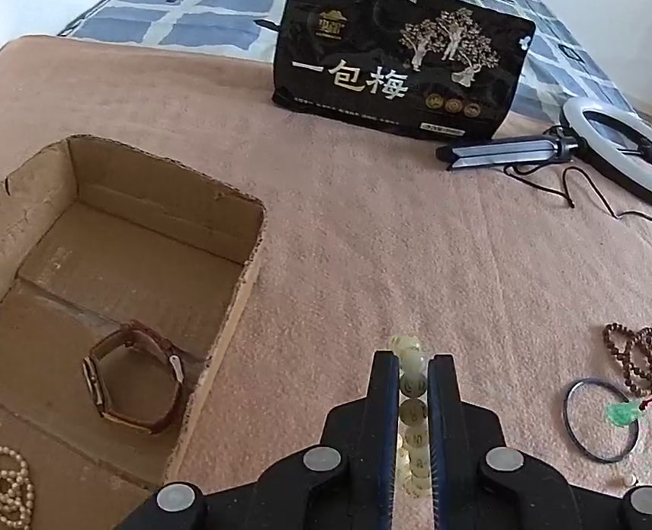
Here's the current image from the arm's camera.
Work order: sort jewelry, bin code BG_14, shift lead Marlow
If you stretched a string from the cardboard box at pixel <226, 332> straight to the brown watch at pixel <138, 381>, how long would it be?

approximately 6.9 centimetres

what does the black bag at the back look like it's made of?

Plastic or foil-type packaging

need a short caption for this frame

Gripper holding a beaded bracelet near a box

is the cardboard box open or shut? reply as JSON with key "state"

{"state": "open"}

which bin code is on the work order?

BG_14

